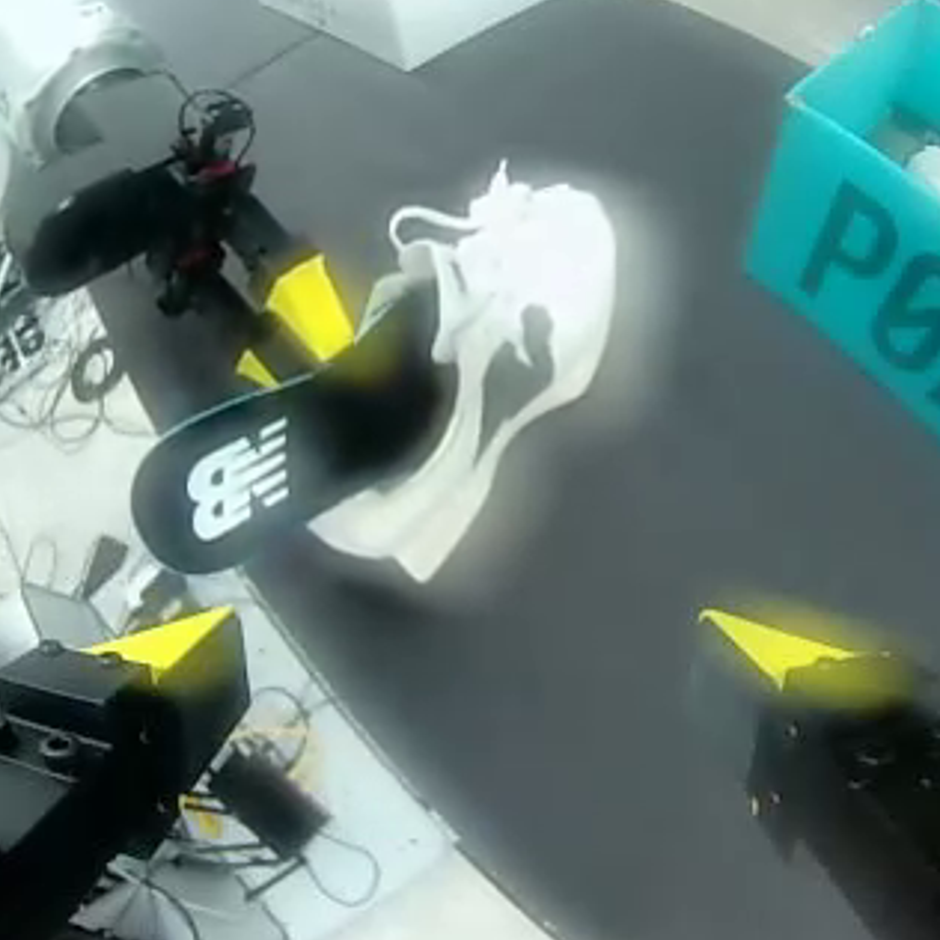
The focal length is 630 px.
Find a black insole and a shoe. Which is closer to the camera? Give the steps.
Black insole: at (263, 462), depth ≈ 23.8 cm
Shoe: at (519, 269), depth ≈ 35.6 cm
Compare the depths: 23.8 < 35.6
Closer to the camera: black insole
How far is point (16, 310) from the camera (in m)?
1.568
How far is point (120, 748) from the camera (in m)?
0.061
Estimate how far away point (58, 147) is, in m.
0.250
